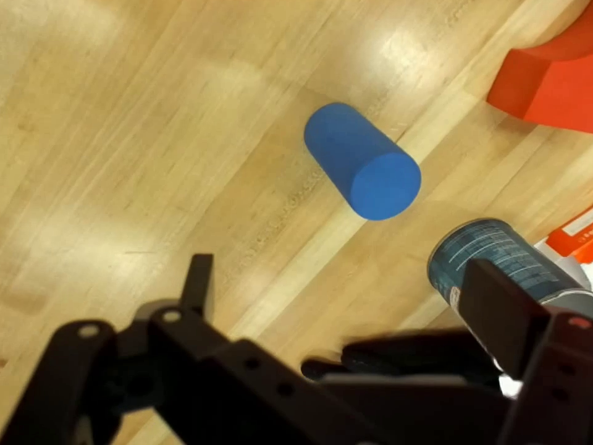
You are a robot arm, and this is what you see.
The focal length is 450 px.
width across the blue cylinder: 1.4 inches.
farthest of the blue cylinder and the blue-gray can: The blue-gray can.
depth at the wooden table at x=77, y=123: 10.0 inches.
